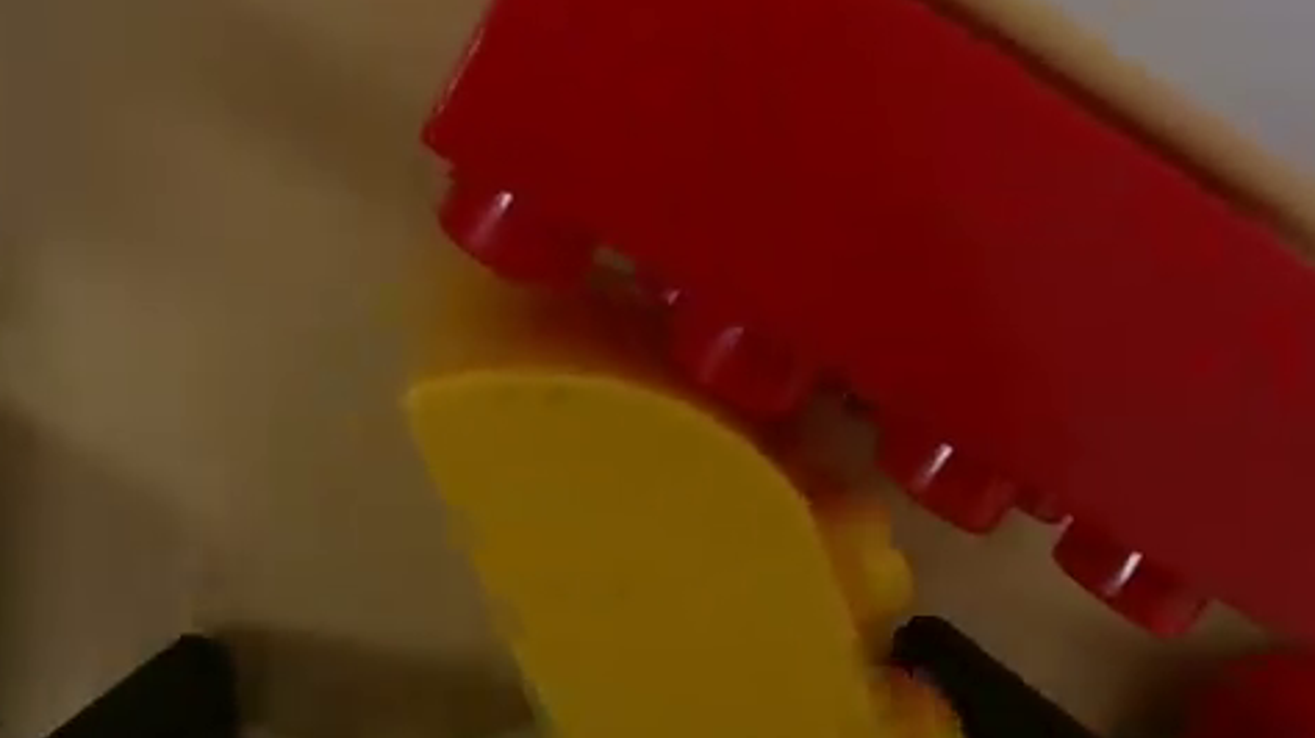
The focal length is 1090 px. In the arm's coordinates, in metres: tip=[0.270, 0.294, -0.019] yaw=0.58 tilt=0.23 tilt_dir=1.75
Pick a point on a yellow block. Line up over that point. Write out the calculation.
Yellow block: pixel (719, 658)
Spot straight below the gripper: (565, 686)
Offset right in the picture ≈ 0.009 m
Offset up in the picture ≈ 0.016 m
Picture right, in the arm's axes = (cos(yaw), sin(yaw)) = (cos(0.58), sin(0.58)) = (0.836, 0.548)
Picture up, in the arm's axes = (-sin(yaw), cos(yaw)) = (-0.548, 0.836)
Move = offset right × picture right + offset up × picture up = 0.009 × (0.836, 0.548) + 0.016 × (-0.548, 0.836) = (-0.001, 0.018) m
Goal = tip + move = (0.270, 0.294) + (-0.001, 0.018) = (0.269, 0.312) m
Distance to move = √((-0.001)² + 0.018²) = 0.018 m
Lined up before the move (within 0.02 m)? 0.018 < 0.02, so yes
